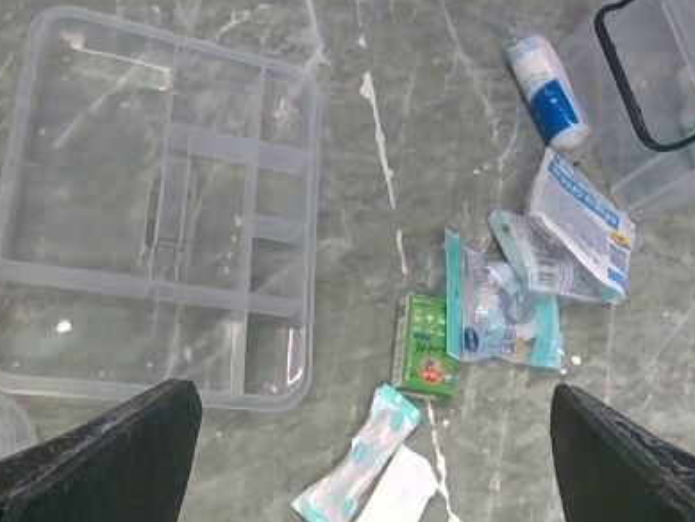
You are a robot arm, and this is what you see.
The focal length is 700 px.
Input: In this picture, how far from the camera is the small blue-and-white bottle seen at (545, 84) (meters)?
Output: 0.496 meters
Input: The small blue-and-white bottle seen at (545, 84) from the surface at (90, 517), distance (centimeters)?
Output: 46.4 centimeters
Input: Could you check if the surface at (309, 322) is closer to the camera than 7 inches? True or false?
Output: False
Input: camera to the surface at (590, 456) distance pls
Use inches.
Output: 4.4 inches
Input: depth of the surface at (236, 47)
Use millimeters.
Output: 448 millimeters
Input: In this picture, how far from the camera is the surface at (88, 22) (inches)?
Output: 16.4 inches
